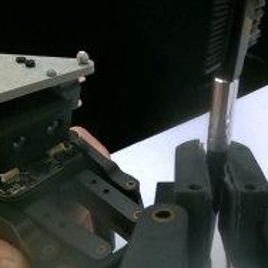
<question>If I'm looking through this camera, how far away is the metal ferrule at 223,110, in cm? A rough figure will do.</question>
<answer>Approximately 8 cm</answer>
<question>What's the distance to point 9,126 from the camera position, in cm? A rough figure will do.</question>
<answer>Approximately 14 cm</answer>
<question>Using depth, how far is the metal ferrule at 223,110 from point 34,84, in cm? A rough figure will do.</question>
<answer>Approximately 9 cm</answer>
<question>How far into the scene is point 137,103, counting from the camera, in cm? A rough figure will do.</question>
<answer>Approximately 114 cm</answer>
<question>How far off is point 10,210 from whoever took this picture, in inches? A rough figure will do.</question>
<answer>Approximately 6 in</answer>
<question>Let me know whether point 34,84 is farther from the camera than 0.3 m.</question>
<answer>No</answer>
